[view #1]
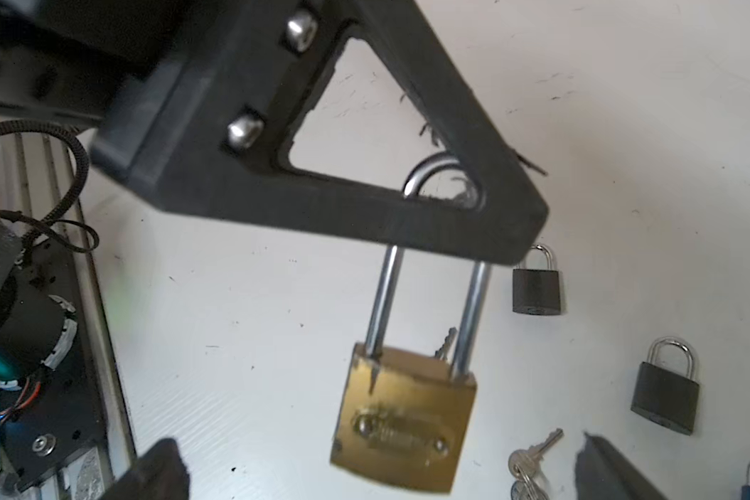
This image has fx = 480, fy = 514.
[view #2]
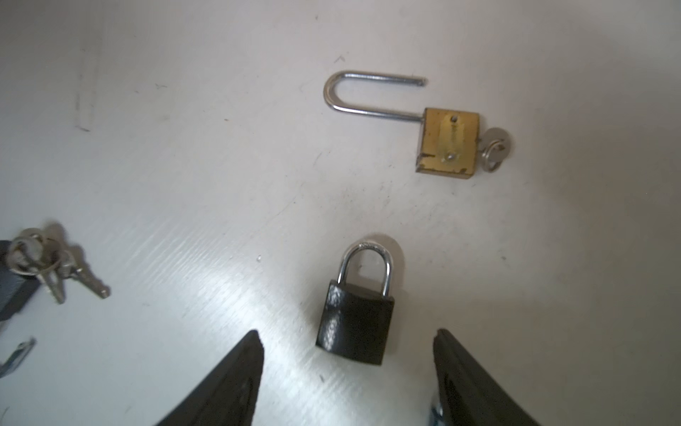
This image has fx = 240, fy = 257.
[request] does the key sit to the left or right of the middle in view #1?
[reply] right
